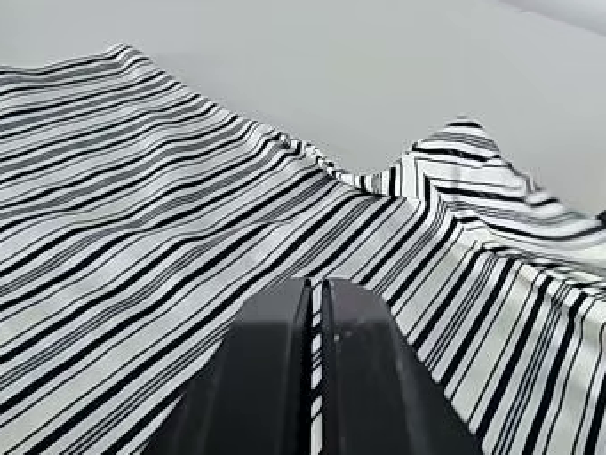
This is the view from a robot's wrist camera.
1. need distance the spot at x=571, y=223 to the spot at x=176, y=351
(A) 19.0 cm (B) 9.4 cm
A
2. Of the spot at x=43, y=393 and the spot at x=571, y=223, which is a longer way from the camera?
(A) the spot at x=43, y=393 (B) the spot at x=571, y=223
B
3. How far away from the viewer does the spot at x=507, y=319 sit?
(A) 24.3 cm (B) 14.4 cm (C) 68.8 cm (D) 40.8 cm
A
4. The spot at x=176, y=351 — depth?
(A) 19.6 cm (B) 61.7 cm (C) 11.0 cm (D) 34.7 cm
A
